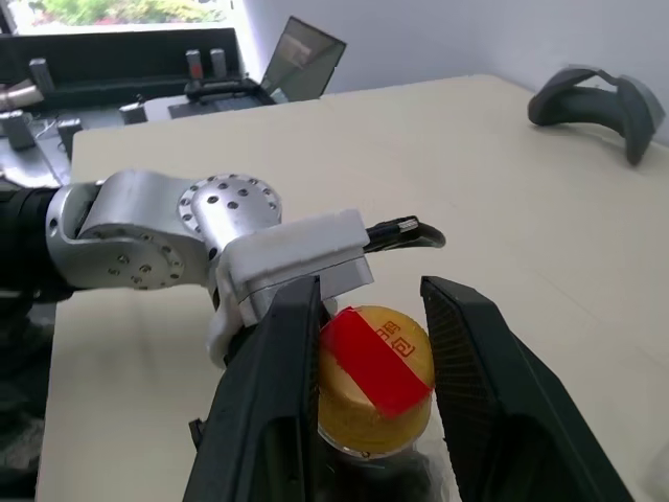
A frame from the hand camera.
(1) Depth of the surface at (96, 325) from the viewer? Give it in centimeters.
Solution: around 30.2 centimeters
(2) Work out how far the surface at (248, 304) is from the camera's viewpoint. Give it in centimeters.
Solution: around 13.6 centimeters
(3) Between the surface at (95, 203) and the surface at (498, 369), which is further from where the shot was taken?
Solution: the surface at (95, 203)
(4) What depth would a depth sensor at the camera report for the surface at (271, 190)? Give it in centimeters.
Solution: around 23.0 centimeters
(5) Looking at this photo, is the surface at (556, 271) farther from the camera than the surface at (73, 362)? True or false?
Solution: true
